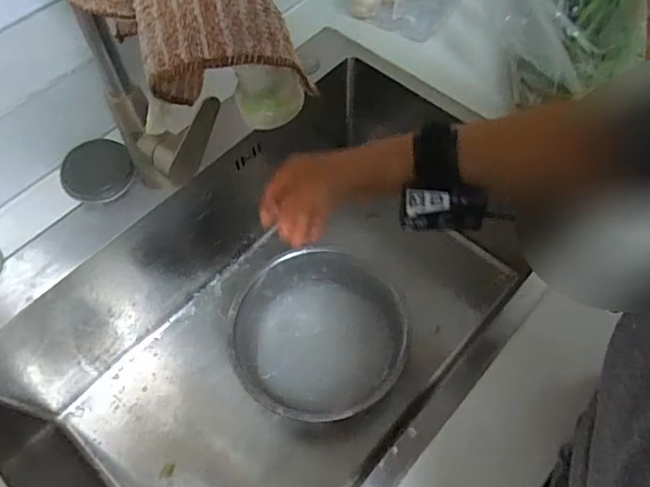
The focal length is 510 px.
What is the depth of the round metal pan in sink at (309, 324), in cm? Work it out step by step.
Edges: (229, 335), (409, 335)
Real size ≈ 23.7 cm
Apparent size = 409 − 229 = 180 px
Depth = focal length × real size ÷ apparent size = 510 × 23.7 ÷ 180 = 67.2 cm
